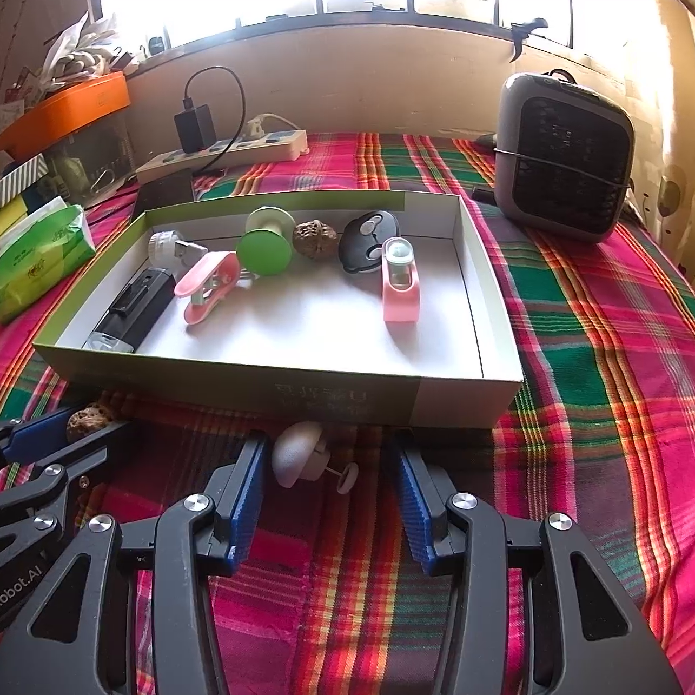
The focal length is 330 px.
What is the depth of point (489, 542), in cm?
6.0
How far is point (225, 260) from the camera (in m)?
0.182
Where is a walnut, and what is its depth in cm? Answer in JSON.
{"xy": [315, 239], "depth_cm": 18.8}
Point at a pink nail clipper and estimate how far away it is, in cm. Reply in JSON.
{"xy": [402, 295], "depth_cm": 15.2}
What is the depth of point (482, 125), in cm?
40.3
